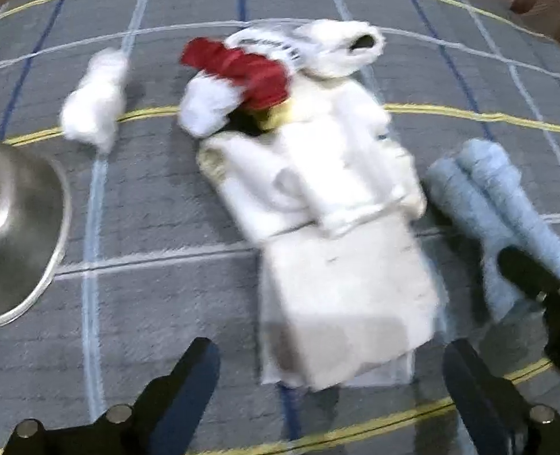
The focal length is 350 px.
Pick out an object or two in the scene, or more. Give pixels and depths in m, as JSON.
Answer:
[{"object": "white foam block", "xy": [354, 296], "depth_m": 0.151}, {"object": "small white roll", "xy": [98, 109], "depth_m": 0.194}, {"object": "red sock", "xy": [239, 72], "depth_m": 0.166}]

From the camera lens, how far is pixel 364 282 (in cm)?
15.3

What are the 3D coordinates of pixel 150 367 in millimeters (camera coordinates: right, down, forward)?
(-69, 71, 165)

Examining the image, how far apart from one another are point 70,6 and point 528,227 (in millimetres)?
459

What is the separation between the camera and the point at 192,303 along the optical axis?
0.182 m

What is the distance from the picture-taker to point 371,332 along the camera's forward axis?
147 mm

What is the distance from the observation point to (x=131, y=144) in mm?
221

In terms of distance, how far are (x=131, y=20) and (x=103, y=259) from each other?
237mm

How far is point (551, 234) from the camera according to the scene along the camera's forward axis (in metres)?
0.149

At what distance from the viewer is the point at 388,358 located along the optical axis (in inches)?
5.71

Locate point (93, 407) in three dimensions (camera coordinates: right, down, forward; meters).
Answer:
(-0.104, 0.093, 0.152)

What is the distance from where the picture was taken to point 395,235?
161mm

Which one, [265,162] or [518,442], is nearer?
[518,442]

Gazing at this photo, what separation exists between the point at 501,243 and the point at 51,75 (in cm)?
36.4

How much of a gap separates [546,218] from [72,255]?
358 mm

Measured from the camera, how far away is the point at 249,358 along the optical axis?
0.565 ft

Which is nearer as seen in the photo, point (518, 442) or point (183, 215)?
point (518, 442)

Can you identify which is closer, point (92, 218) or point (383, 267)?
point (383, 267)
